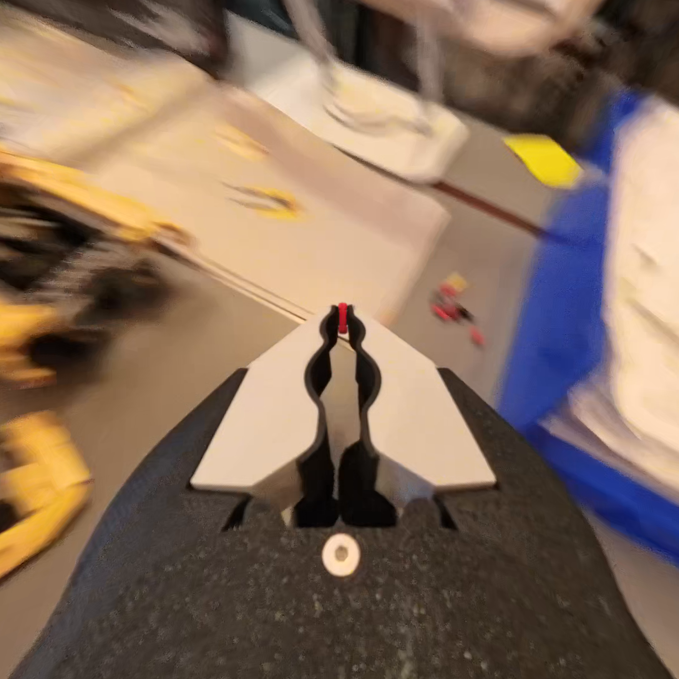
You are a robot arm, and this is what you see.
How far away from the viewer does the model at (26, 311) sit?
The camera is 15.3 cm from the model at (26, 311).
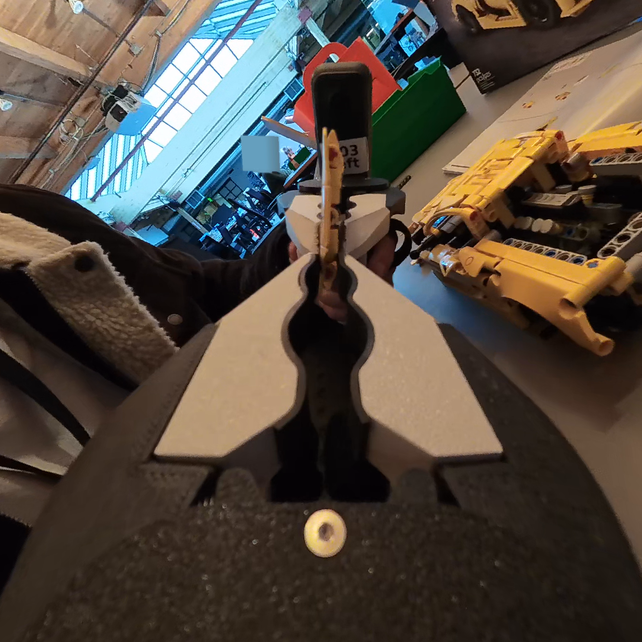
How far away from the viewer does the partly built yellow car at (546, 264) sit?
The camera is 15.6 cm from the partly built yellow car at (546, 264).
